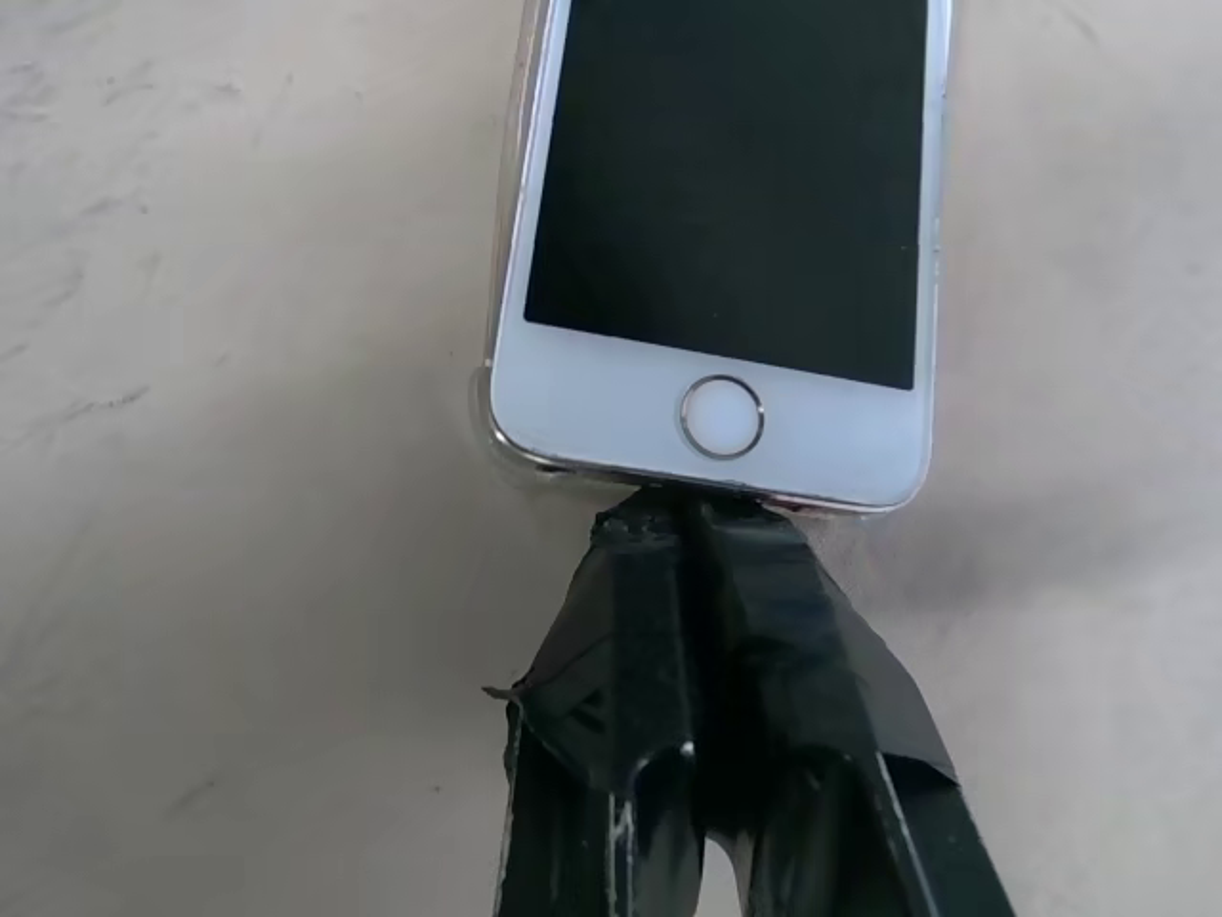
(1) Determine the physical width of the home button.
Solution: 1.1 cm
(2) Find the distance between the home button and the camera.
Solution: 9.2 cm
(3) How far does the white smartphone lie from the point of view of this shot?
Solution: 9.3 cm
